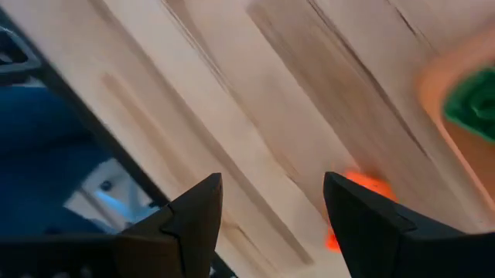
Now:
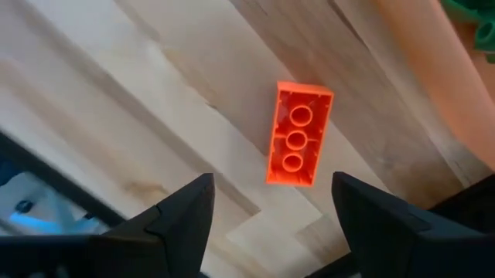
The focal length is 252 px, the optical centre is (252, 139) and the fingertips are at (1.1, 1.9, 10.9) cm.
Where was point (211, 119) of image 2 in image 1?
[288, 186]
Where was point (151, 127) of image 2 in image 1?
[241, 183]
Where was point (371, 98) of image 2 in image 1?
[427, 195]
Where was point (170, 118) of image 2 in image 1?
[256, 180]
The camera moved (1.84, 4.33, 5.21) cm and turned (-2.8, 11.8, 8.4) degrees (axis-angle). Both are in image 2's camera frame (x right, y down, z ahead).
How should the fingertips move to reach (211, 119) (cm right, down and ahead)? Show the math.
Same point in image 1: (288, 186)
Lens distortion: small
With the camera's turn undone = (288, 186) rotated by (2.8, -11.8, -8.4) degrees = (241, 171)
Parallax in y = 171 - 119 = 52 px
Pixels from centre = 171 - 139 = 32 px
Depth = (focal length * move down - pixels from centre * move ahead) / parallax = (252 * 4.33 - 32 * 5.21) / 52 = (1091.16 - 166.72) / 52 = 924.44 / 52 = 17.8 cm
Right of the camera = (x - centre x) * depth / focal length = (211 - 252) * 17.8 / 252 = -2.9 cm
Down from the camera = (y - centre y) * depth / focal length = (119 - 139) * 17.8 / 252 = -1.4 cm
Offset = (right, down, depth) - fingertips = (-2.9, -1.4, 17.8) - (1.1, 1.9, 10.9) = (-4.0, -3.3, 6.9) cm
Between the fingers? no
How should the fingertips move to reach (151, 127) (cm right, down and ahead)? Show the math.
Same point in image 1: (241, 183)
Lens distortion: small
With the camera's turn undone = (241, 183) rotated by (2.8, -11.8, -8.4) degrees = (194, 176)
Parallax in y = 176 - 127 = 49 px
Pixels from centre = 176 - 139 = 37 px
Depth = (focal length * move down - pixels from centre * move ahead) / parallax = (252 * 4.33 - 37 * 5.21) / 49 = (1091.16 - 192.77) / 49 = 898.39 / 49 = 18.3 cm
Right of the camera = (x - centre x) * depth / focal length = (151 - 252) * 18.3 / 252 = -7.3 cm
Down from the camera = (y - centre y) * depth / focal length = (127 - 139) * 18.3 / 252 = -0.9 cm
Offset = (right, down, depth) - fingertips = (-7.3, -0.9, 18.3) - (1.1, 1.9, 10.9) = (-8.4, -2.8, 7.4) cm
Between the fingers? no
